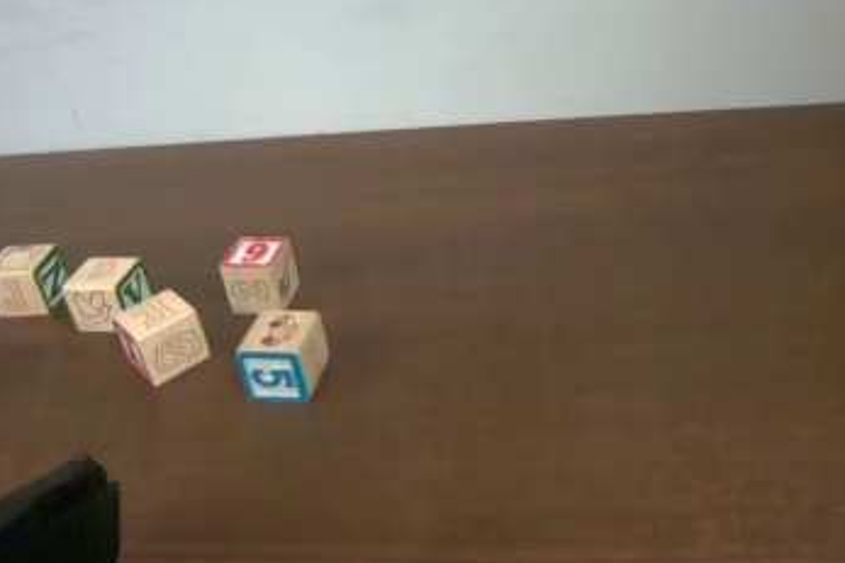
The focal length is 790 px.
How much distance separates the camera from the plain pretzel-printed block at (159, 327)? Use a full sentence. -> Measured from the camera, the plain pretzel-printed block at (159, 327) is 14.7in away.
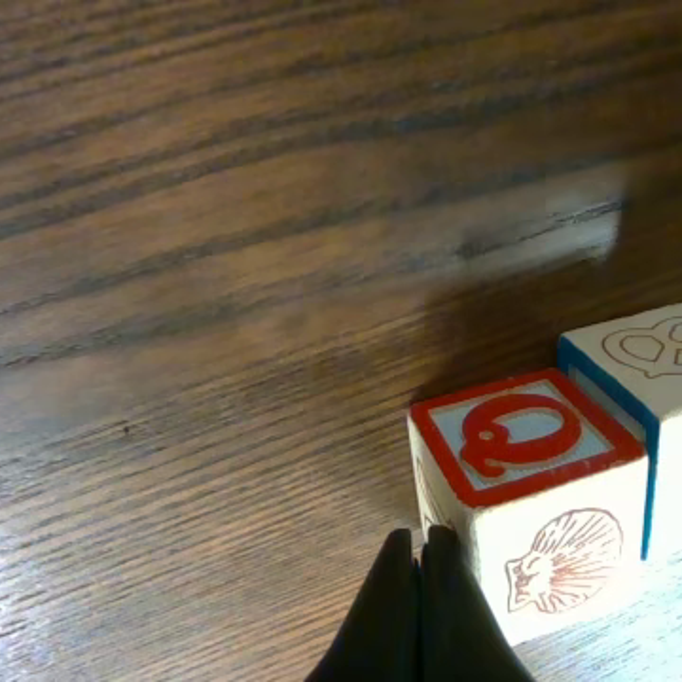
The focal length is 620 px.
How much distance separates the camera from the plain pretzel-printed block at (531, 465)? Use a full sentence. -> Measured from the camera, the plain pretzel-printed block at (531, 465) is 3.6in away.
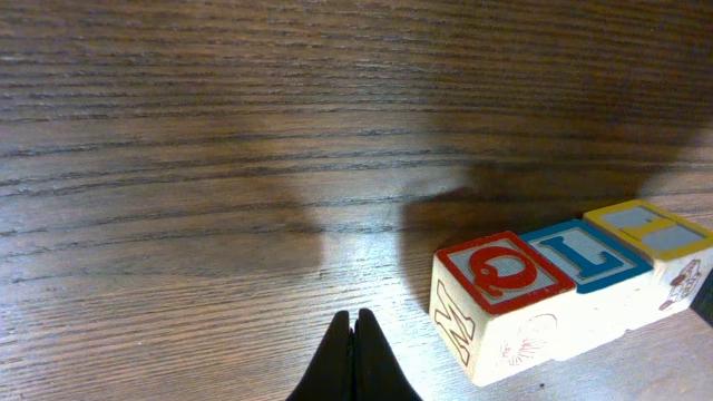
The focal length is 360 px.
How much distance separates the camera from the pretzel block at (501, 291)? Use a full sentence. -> Measured from the camera, the pretzel block at (501, 291) is 3.9in away.
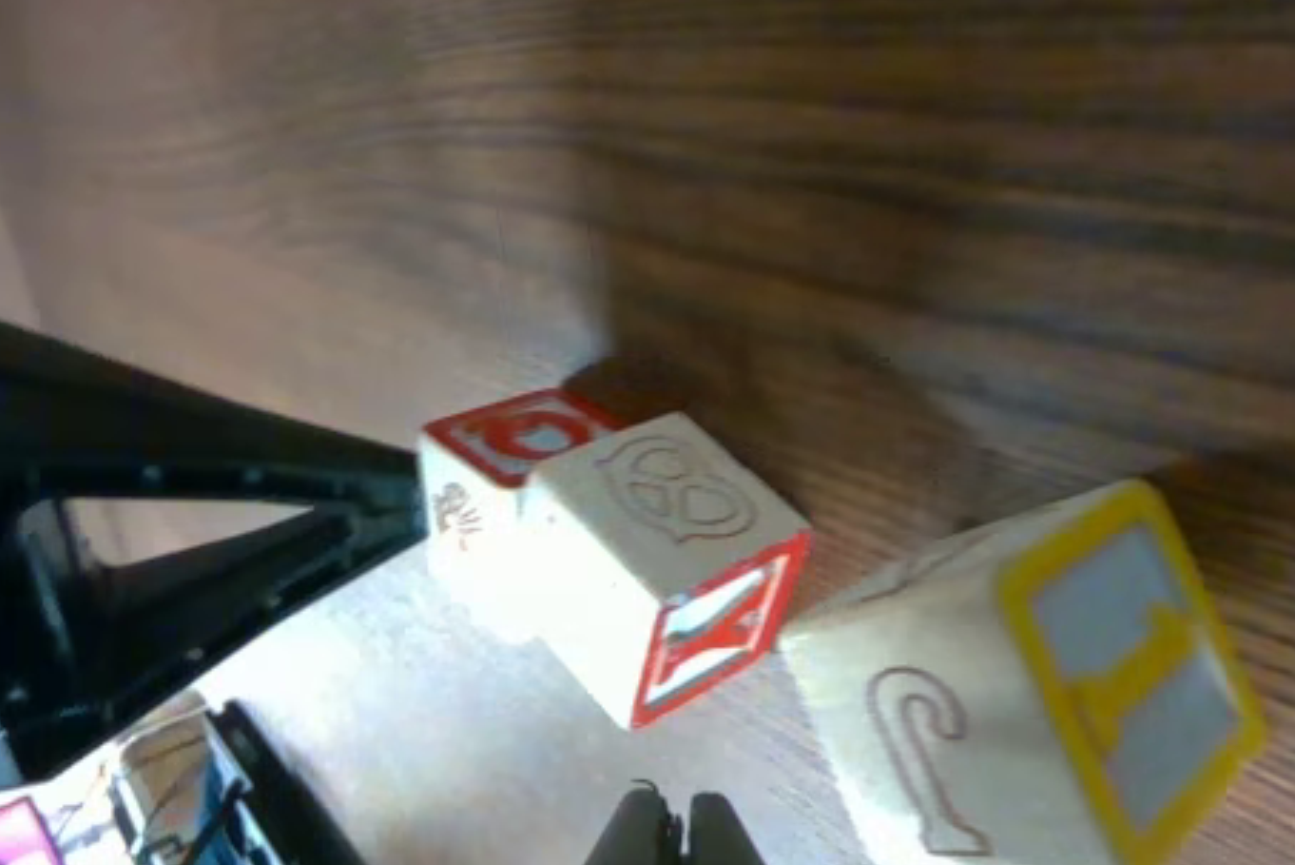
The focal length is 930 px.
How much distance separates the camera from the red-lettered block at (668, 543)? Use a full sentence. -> Measured from the camera, the red-lettered block at (668, 543) is 5.0in away.
